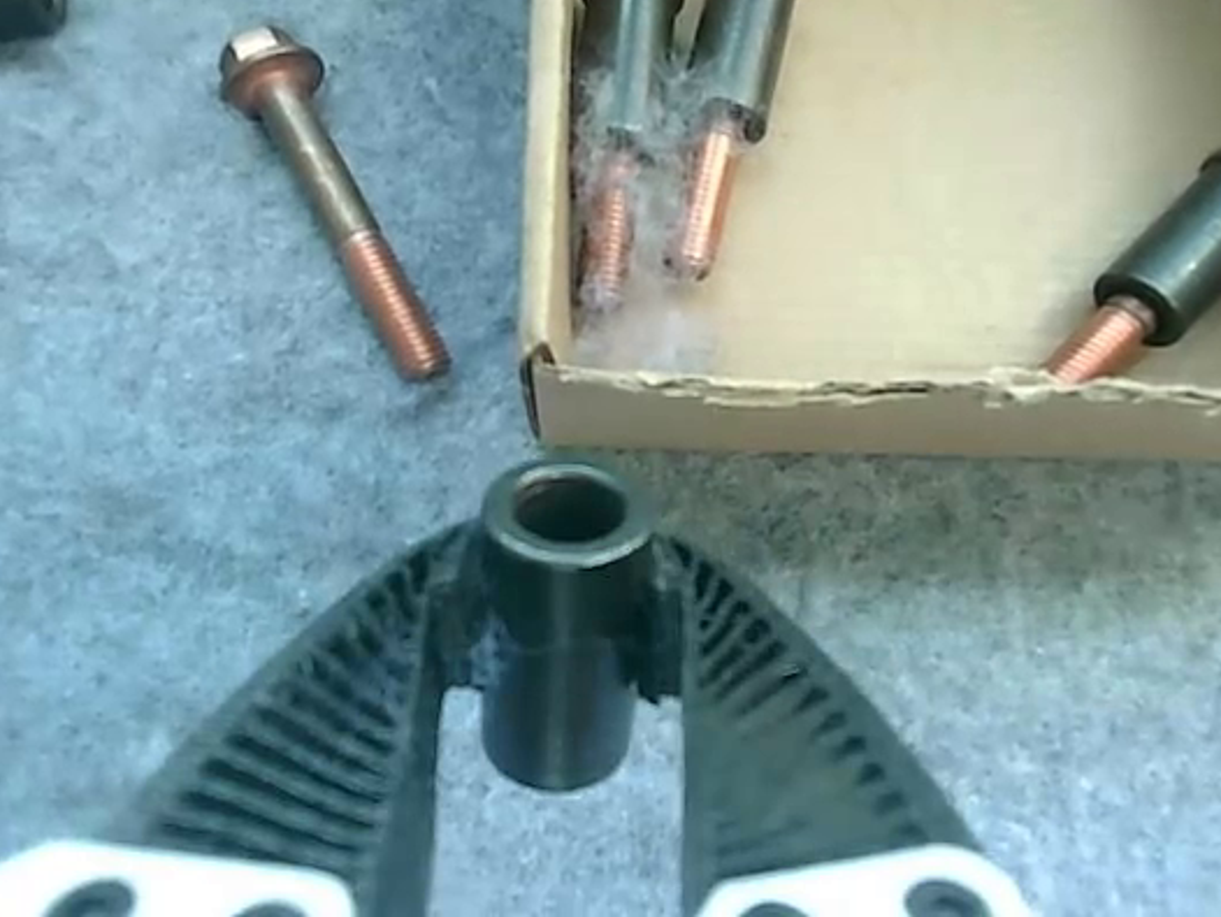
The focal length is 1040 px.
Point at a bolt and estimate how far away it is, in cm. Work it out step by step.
Location: (270, 70)
Edges: (243, 33), (450, 356)
Size in the image = √((450 - 243)² + (356 - 33)²) = 384 px
True size ≈ 7.3 cm
Distance from the camera = focal length × true size / size in the image = 1040 × 7.3 / 384 = 19.8 cm
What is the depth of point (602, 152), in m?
0.183
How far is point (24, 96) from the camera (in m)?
0.209
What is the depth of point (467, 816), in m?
0.170
